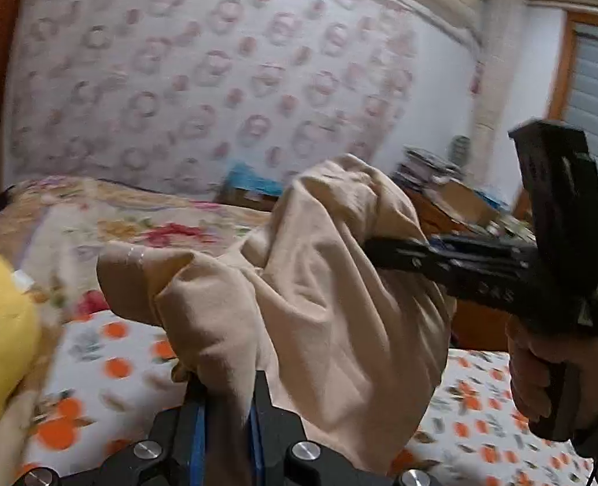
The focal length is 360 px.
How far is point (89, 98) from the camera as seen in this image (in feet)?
4.857

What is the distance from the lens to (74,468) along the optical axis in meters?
0.131

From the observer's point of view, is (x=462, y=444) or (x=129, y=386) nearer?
(x=129, y=386)

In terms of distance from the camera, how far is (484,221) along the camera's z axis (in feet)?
5.576

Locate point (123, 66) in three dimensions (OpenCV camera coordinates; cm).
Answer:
(-80.0, -91.4, 147.5)

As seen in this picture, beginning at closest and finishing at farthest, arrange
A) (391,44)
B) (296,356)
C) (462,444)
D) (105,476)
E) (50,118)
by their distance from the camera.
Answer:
(105,476) < (296,356) < (462,444) < (50,118) < (391,44)

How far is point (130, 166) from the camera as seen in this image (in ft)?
5.574

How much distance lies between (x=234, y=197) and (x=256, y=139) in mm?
363

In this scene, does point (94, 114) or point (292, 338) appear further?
point (94, 114)

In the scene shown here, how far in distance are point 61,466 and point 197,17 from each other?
1886 millimetres

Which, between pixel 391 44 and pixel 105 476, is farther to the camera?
pixel 391 44

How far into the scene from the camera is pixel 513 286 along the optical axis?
16.3cm

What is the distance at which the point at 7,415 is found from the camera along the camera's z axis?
30.7cm

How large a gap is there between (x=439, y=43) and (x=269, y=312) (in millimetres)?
2379

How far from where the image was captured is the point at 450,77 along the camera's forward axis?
6.648 feet

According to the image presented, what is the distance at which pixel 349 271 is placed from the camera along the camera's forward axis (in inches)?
7.47

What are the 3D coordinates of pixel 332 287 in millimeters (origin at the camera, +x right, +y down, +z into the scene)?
(17, 23, 184)

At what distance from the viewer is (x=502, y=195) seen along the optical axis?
187.2 centimetres

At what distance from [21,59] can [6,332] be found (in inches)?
68.70

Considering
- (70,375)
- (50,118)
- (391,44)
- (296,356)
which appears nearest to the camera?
(296,356)

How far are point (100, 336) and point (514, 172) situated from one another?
7.196ft

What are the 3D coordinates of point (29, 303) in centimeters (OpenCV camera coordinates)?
(-33.2, 6.5, 35.2)

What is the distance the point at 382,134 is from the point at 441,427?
200.9cm
